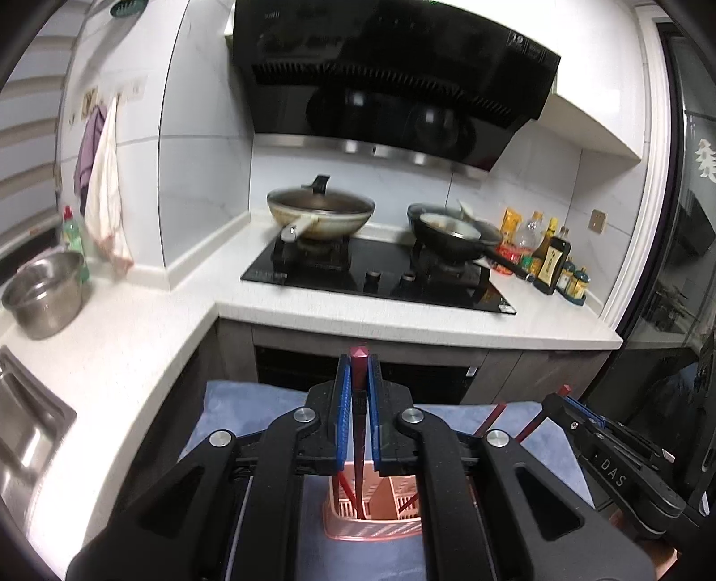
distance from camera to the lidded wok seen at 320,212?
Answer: From the viewpoint of this photo, the lidded wok seen at 320,212 is 66.8 cm away.
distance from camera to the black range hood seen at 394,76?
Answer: From the viewpoint of this photo, the black range hood seen at 394,76 is 60.1 cm away.
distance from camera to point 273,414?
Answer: From the viewpoint of this photo, point 273,414 is 40.2 cm away.
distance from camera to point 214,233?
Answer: From the viewpoint of this photo, point 214,233 is 76.8 cm away.
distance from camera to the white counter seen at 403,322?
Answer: From the viewpoint of this photo, the white counter seen at 403,322 is 60.2 cm away.
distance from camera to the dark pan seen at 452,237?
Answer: From the viewpoint of this photo, the dark pan seen at 452,237 is 71.4 cm away.
